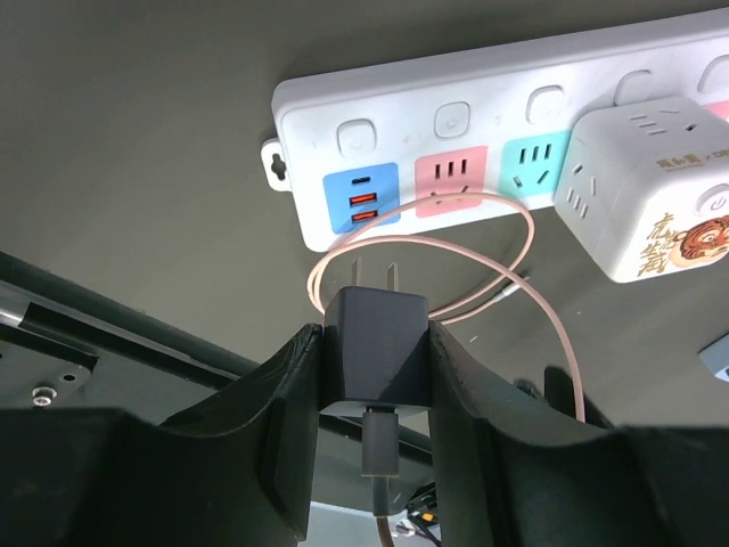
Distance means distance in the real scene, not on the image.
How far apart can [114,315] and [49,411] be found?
10.75 inches

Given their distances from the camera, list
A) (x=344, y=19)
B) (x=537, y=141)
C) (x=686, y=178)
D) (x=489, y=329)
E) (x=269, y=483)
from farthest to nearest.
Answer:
1. (x=489, y=329)
2. (x=537, y=141)
3. (x=344, y=19)
4. (x=686, y=178)
5. (x=269, y=483)

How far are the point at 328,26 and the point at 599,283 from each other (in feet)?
0.893

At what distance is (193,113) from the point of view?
19.5 centimetres

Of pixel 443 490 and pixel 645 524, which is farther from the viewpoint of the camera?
pixel 443 490

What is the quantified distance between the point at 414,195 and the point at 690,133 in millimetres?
115

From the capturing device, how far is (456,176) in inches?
8.27

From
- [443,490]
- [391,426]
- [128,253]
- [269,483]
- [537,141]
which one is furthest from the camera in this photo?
[128,253]

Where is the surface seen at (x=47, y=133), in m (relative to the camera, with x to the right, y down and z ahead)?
(-0.139, -0.060, 0.189)

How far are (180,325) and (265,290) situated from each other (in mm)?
61

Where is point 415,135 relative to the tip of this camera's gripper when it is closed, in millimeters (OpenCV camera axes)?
(18, -79, 42)

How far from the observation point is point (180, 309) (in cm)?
27.2

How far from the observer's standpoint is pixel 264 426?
2.84 inches

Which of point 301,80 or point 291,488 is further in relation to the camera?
point 301,80

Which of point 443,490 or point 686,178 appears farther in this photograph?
point 686,178

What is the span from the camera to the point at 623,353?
42.4 cm

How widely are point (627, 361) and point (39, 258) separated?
1.594ft

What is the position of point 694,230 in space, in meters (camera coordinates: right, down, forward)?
(0.131, -0.018, 0.178)

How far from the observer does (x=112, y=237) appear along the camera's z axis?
23.0 centimetres

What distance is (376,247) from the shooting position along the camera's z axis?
0.271 m

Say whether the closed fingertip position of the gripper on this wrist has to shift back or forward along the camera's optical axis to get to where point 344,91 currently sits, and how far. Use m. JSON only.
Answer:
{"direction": "forward", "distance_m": 0.026}

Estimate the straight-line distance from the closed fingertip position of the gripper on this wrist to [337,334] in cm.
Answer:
2.4

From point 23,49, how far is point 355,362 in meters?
0.174

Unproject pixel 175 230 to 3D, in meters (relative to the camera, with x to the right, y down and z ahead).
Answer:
(-0.103, -0.023, 0.235)

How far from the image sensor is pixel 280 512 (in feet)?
0.269

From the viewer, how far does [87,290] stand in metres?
0.254

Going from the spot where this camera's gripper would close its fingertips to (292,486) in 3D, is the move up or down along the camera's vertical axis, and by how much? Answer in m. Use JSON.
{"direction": "down", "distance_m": 0.025}
